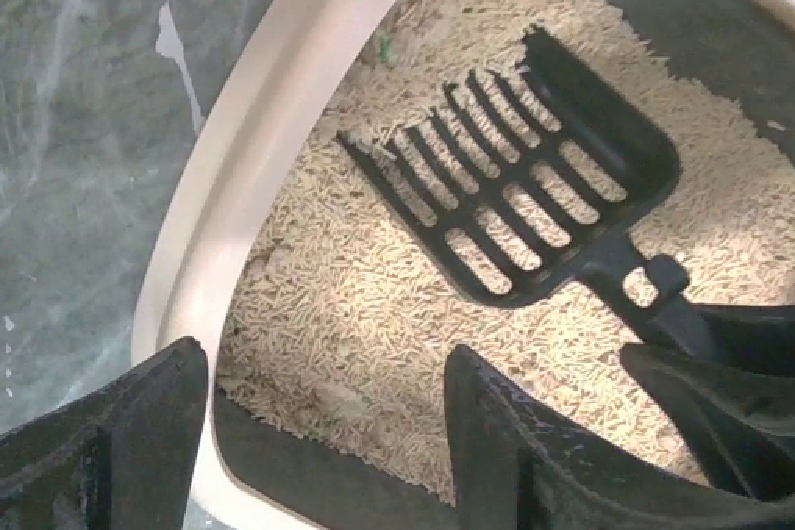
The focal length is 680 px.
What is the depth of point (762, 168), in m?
0.331
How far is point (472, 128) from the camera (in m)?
0.286
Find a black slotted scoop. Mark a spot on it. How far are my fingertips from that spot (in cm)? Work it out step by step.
Where the fingertips would meet: at (323, 351), depth ≈ 14.9 cm
Black slotted scoop: at (549, 169), depth ≈ 28.0 cm
Forward = object depth − fingertip depth = 28.0 − 14.9 = 13.1 cm
Right of the fingertips ≈ 8.8 cm
Down from the fingertips ≈ -6.0 cm
Distance = √(forward² + right² + down²) = √(13.1² + 8.8² + (-6.0)²) = 16.9 cm
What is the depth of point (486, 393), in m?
0.110
